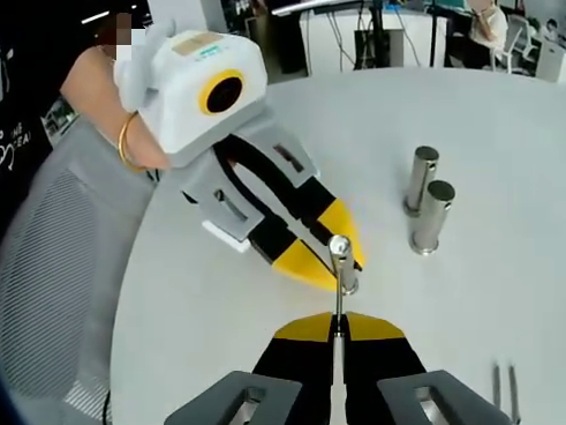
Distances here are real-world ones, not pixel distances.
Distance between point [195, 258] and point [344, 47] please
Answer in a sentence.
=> In the real scene, point [195, 258] and point [344, 47] are separated by 75.0 in, point to point.
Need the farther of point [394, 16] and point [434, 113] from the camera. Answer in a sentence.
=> Ranking point [394, 16] and point [434, 113] by depth, the farther comes out as point [394, 16].
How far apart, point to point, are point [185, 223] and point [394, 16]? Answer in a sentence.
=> The straight-line distance between point [185, 223] and point [394, 16] is 78.8 in.
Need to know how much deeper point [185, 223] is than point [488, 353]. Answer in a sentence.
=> The range offset of point [185, 223] beyond point [488, 353] is 6.4 in.
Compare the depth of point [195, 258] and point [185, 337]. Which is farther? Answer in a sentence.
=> Given point [195, 258] and point [185, 337], the farther one from the lens is point [195, 258].
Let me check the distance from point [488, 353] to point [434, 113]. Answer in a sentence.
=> The vector from point [488, 353] to point [434, 113] has a length of 12.8 in.
